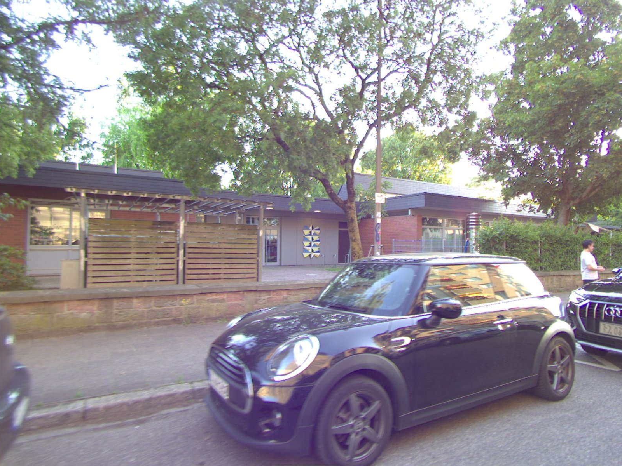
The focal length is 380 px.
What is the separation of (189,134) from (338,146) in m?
2.72

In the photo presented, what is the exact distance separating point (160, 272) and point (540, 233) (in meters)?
12.2

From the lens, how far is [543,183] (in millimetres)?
16217

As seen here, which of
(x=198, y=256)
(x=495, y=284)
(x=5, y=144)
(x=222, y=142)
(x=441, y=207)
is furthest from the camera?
(x=441, y=207)

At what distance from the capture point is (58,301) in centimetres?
556

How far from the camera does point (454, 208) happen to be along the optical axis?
850 inches

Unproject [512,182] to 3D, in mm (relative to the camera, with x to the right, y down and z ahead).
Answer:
(8510, -2032, 16186)

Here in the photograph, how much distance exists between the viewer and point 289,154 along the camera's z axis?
689 cm

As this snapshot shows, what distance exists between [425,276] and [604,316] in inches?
127

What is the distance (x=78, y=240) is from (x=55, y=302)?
260cm

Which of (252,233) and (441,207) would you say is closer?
(252,233)

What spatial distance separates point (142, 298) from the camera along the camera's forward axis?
6.11m

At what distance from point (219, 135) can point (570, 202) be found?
50.4 ft

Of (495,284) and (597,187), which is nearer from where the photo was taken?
(495,284)

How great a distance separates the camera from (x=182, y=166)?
24.3ft

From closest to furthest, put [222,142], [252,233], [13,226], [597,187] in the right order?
[222,142] → [252,233] → [13,226] → [597,187]

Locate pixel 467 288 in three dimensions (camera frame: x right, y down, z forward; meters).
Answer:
(1.86, 0.64, 4.55)

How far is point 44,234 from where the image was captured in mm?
16788

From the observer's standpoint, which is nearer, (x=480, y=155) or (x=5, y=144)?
(x=5, y=144)

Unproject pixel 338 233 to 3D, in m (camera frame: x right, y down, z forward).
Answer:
(1.85, 0.02, 25.58)

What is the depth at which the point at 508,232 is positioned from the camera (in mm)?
12216

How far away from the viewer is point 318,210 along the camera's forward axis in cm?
2337

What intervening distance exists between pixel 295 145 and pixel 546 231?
10.3 metres
